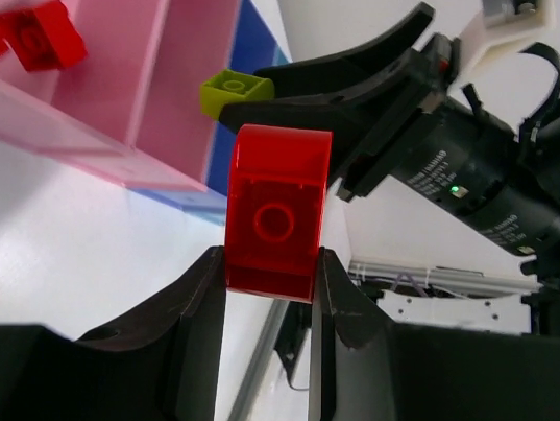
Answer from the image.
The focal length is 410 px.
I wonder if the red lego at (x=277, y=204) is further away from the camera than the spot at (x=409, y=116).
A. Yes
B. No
B.
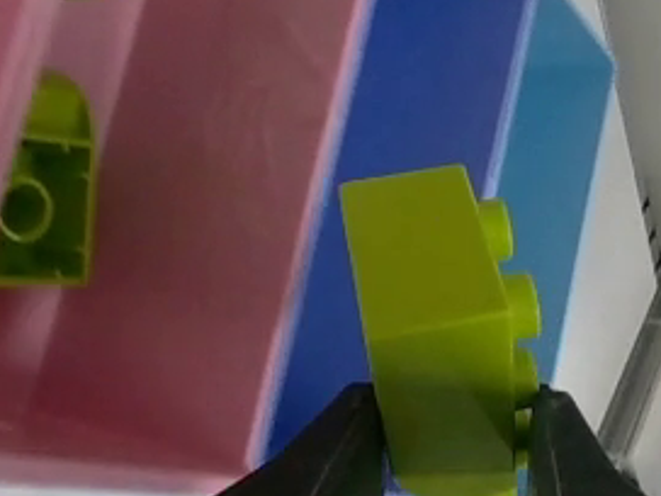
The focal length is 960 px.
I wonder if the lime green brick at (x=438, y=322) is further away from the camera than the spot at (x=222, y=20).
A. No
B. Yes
A.
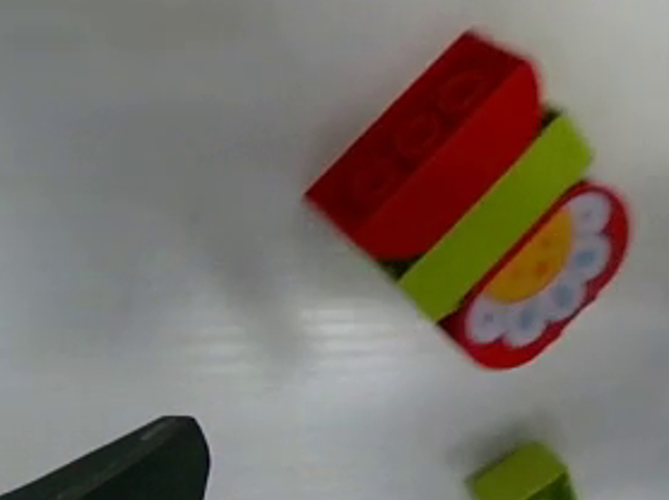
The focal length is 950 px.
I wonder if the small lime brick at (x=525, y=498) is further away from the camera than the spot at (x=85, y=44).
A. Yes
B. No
A.
